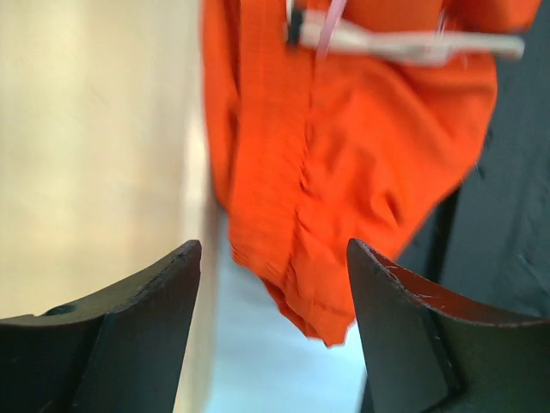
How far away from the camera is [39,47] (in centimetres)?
29.1

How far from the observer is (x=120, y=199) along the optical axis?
292mm

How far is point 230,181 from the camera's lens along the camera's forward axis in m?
0.231

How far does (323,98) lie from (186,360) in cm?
21.0

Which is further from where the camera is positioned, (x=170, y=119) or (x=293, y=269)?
(x=170, y=119)

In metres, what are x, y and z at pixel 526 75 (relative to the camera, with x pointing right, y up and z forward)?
(0.186, 0.100, 0.248)

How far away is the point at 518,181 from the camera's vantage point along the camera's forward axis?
25.3 cm

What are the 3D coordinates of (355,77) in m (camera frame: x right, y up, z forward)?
(0.051, 0.086, 0.218)

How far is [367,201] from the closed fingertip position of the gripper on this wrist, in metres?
0.102

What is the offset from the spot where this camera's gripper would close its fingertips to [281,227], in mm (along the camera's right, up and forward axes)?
(4, 5, 77)

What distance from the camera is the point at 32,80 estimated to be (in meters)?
0.294

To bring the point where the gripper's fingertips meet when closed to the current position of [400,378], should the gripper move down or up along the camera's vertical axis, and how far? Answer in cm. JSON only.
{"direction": "down", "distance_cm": 2.7}

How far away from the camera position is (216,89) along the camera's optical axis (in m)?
0.219

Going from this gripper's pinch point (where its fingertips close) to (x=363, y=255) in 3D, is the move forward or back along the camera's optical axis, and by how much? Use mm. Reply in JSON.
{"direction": "back", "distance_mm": 26}

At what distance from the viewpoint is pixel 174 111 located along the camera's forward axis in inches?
11.08

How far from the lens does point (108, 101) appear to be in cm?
28.8

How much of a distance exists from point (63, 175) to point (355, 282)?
281mm

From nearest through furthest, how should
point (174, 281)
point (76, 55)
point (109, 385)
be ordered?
point (109, 385)
point (174, 281)
point (76, 55)

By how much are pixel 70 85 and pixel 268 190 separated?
211mm

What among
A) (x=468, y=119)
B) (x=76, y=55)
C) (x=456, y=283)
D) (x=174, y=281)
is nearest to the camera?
(x=174, y=281)

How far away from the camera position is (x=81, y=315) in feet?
0.231

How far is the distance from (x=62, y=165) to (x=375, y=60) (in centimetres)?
27.3

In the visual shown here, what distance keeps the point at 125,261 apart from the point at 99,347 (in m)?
0.251

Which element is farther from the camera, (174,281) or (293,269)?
(293,269)

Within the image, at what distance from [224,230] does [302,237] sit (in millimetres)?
84

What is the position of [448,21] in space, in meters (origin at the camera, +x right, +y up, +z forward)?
(0.117, 0.128, 0.227)

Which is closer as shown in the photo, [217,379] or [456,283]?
[456,283]
